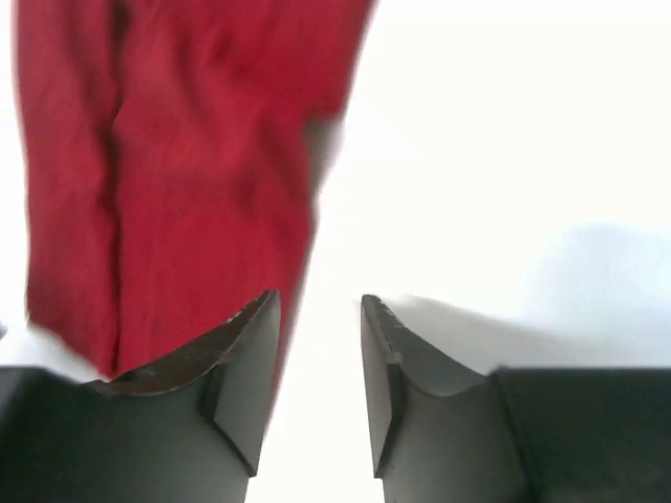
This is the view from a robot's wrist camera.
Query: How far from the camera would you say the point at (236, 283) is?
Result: The point at (236, 283) sits about 8.7 in away.
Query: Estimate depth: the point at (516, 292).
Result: Depth: 6.2 in.
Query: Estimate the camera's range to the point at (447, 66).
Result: It's roughly 5.9 in from the lens.
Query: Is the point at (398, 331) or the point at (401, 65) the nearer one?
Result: The point at (398, 331) is closer to the camera.
